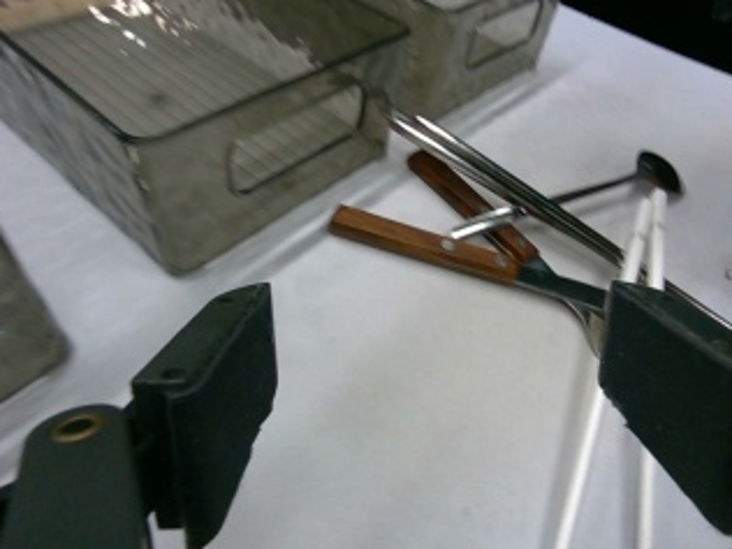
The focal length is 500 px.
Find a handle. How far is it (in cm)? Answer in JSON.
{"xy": [362, 225], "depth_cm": 25.2}
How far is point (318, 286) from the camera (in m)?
0.238
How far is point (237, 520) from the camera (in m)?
0.169
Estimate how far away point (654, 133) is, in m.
0.369
